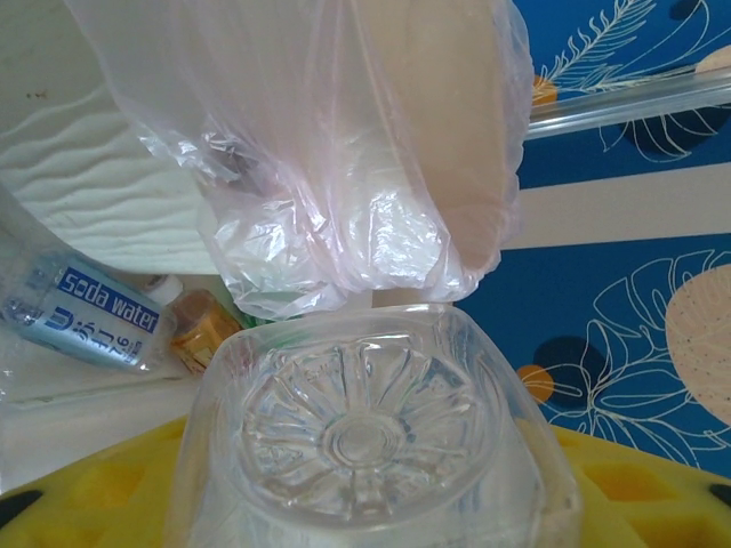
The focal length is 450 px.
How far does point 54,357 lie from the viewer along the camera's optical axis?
325 mm

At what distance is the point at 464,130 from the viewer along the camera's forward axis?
1.147 ft

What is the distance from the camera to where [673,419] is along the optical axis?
604 mm

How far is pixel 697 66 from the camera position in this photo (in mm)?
669

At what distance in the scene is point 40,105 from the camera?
21.7 centimetres

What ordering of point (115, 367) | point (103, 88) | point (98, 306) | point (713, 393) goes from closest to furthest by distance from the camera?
point (103, 88) < point (98, 306) < point (115, 367) < point (713, 393)

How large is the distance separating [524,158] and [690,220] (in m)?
0.28

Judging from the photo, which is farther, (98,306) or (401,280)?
(98,306)

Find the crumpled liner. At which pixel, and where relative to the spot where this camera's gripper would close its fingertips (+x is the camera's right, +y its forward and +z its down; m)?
[343,240], offset (-0.011, 0.088, -0.048)

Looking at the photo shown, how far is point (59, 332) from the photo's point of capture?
28.1cm

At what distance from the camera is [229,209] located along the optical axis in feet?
0.59

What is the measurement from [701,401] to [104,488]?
0.73 m

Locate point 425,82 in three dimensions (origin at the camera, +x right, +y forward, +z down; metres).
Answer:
(0.048, 0.360, -0.153)

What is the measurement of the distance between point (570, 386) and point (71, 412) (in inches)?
24.88

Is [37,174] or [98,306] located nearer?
[37,174]

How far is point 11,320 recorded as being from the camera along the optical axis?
269 mm

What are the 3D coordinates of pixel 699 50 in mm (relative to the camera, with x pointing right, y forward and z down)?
(481, 641, -321)

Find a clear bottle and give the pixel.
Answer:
(366, 440)

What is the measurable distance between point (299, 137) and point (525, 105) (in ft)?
0.83
